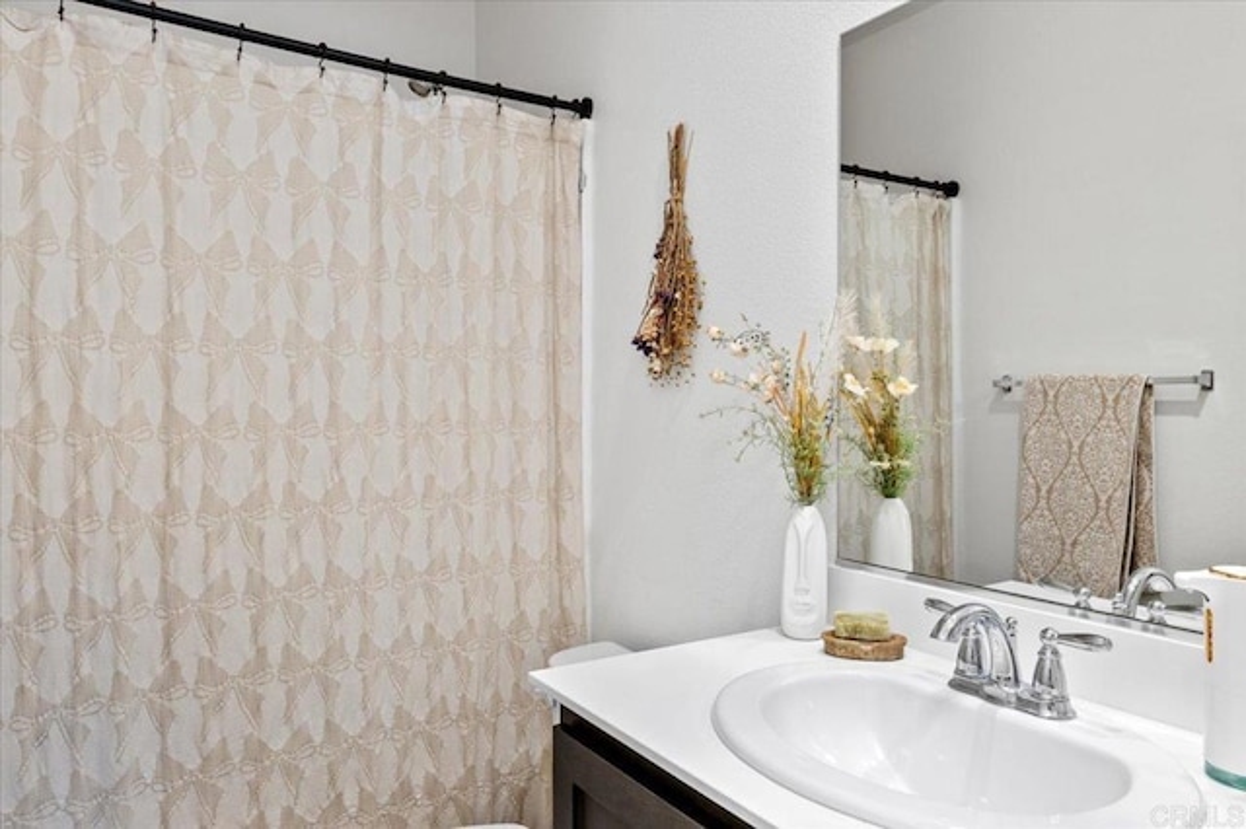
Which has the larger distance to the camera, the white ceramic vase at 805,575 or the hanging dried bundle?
The hanging dried bundle is farther.
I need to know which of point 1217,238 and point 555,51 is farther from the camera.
Point 555,51 is the farther one.
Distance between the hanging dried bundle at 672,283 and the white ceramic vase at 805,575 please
0.62 m or so.
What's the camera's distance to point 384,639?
Close to 2.20 m.
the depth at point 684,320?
I'd say 2.07 m.
